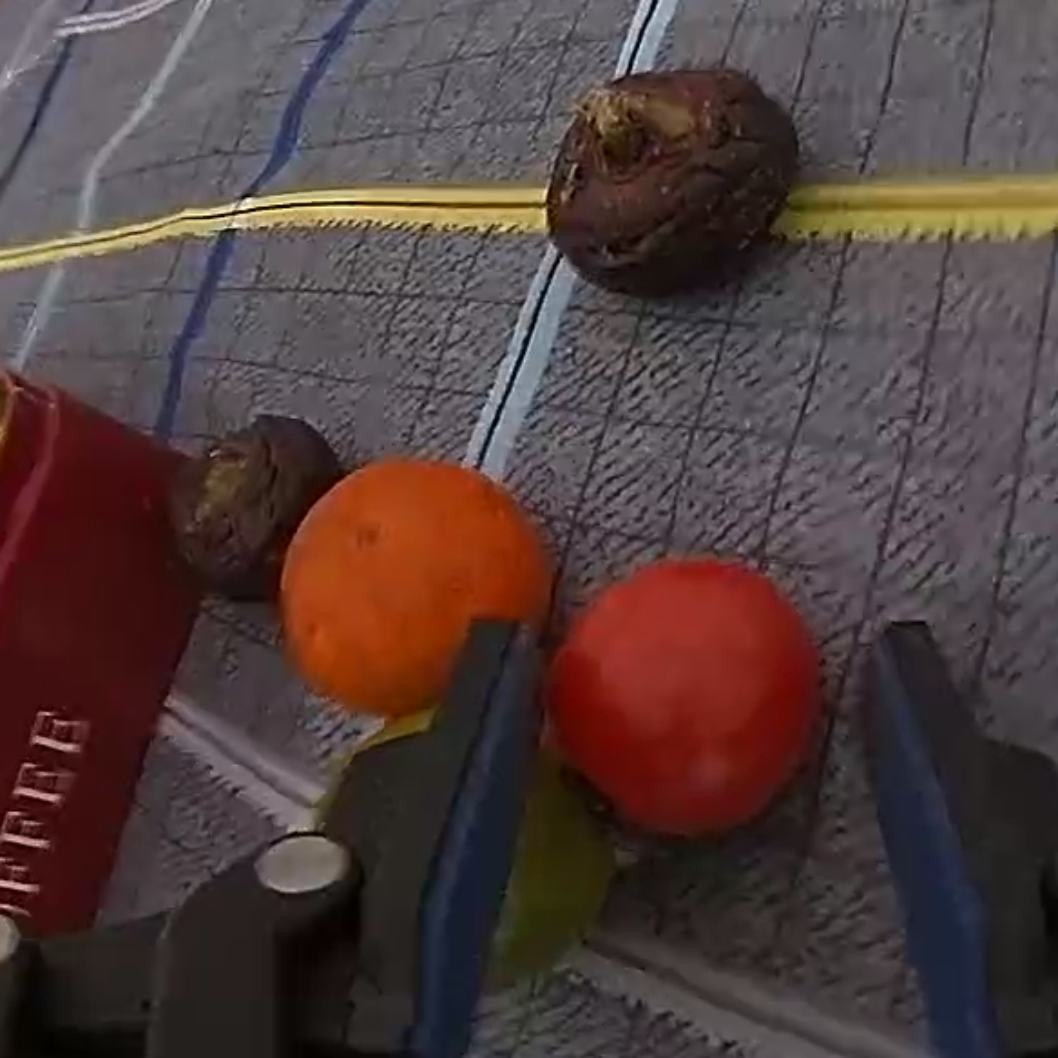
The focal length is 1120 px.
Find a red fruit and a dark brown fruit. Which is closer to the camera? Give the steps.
Red fruit: pixel (687, 682), depth: about 11.4 cm
Dark brown fruit: pixel (678, 167), depth: about 15.5 cm
Comparison: 11.4 < 15.5
Closer to the camera: red fruit
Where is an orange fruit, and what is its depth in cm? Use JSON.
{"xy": [406, 551], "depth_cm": 14.0}
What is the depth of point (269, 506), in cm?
17.2
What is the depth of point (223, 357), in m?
0.228
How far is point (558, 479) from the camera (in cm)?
16.7
